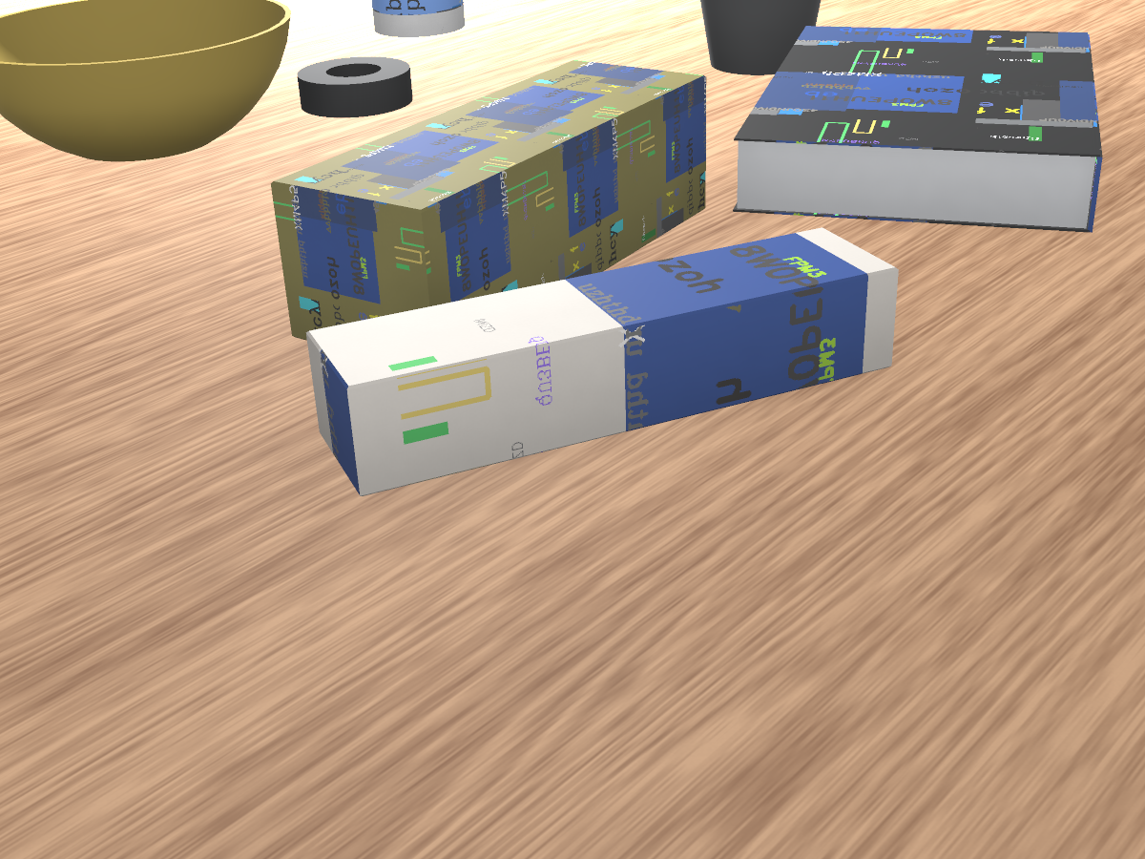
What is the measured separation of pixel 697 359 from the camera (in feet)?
1.539

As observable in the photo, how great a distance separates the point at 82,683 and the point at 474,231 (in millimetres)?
220

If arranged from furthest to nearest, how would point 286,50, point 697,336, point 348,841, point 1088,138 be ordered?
point 286,50
point 1088,138
point 697,336
point 348,841

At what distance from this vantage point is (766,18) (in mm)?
848

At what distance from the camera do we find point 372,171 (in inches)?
20.70

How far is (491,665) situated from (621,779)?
2.10 inches

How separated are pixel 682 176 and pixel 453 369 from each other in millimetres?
236

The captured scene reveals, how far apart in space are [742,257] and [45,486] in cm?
24.3

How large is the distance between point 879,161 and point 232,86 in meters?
0.329

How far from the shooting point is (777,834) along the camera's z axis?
0.307 m

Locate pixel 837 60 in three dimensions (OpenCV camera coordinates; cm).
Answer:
(13.9, -19.3, 75.6)

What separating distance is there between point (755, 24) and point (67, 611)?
1.953ft

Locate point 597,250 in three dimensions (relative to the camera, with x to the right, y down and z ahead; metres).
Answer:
(0.010, -0.073, 0.587)

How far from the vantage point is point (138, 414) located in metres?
0.495

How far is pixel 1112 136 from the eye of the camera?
0.734m

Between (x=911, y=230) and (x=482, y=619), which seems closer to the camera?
(x=482, y=619)

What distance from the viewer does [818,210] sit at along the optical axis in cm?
64.6

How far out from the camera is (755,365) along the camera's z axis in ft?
1.575

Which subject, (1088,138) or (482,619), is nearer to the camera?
(482,619)

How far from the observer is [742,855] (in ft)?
0.989

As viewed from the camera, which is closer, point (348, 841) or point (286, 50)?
point (348, 841)

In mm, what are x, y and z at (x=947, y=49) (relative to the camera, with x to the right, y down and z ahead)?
(200, -203, 769)

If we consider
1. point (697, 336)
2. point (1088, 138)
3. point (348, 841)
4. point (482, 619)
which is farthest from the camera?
point (1088, 138)
